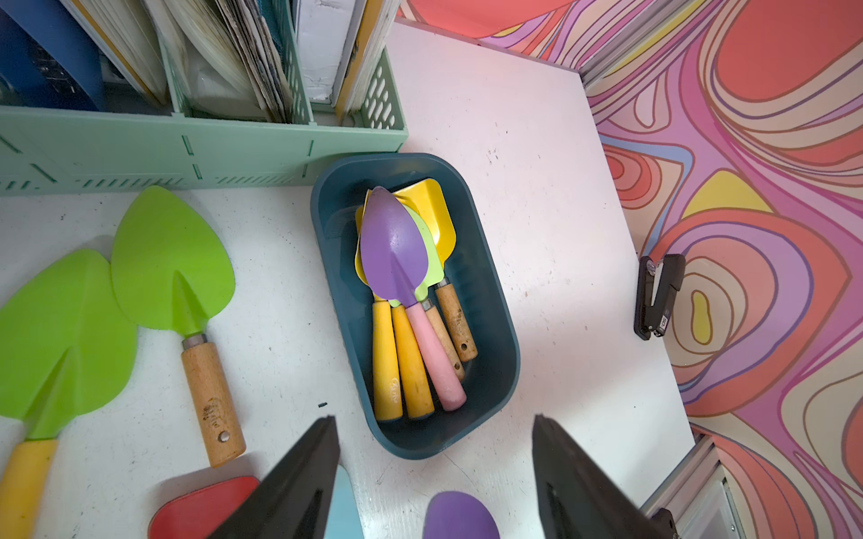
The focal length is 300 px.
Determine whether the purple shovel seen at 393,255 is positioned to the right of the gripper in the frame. No.
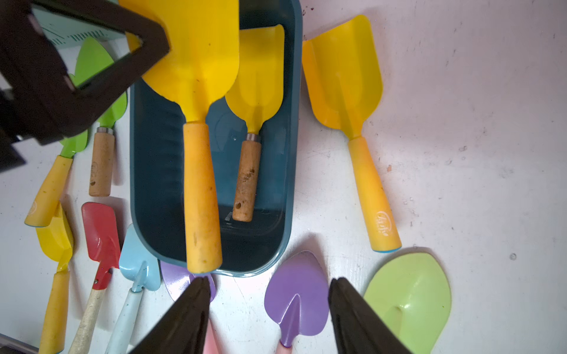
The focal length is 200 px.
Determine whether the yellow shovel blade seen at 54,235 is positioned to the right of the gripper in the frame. No.
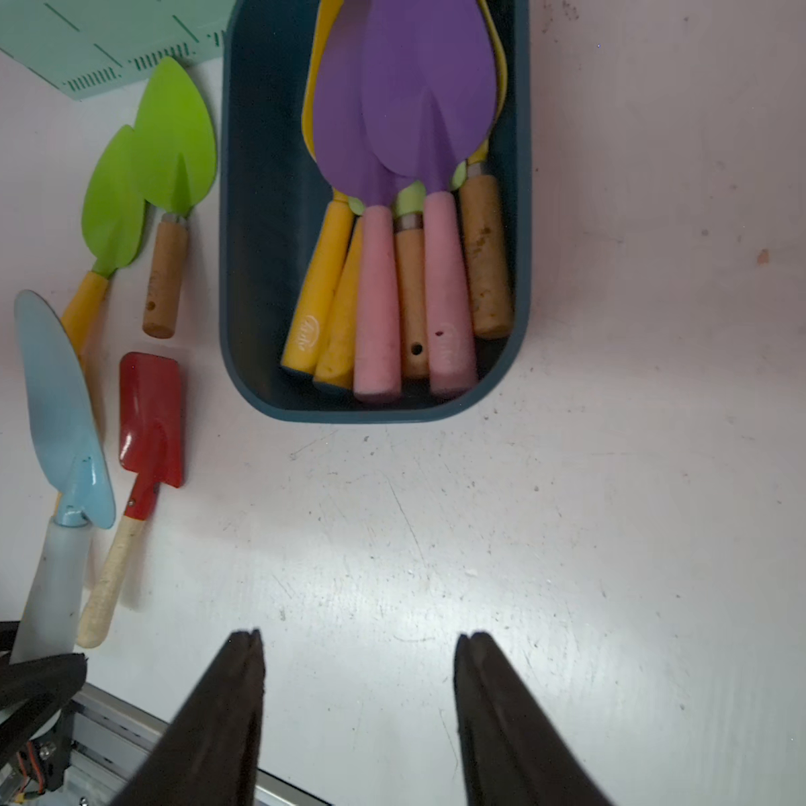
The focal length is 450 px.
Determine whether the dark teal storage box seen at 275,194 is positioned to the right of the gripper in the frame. No.
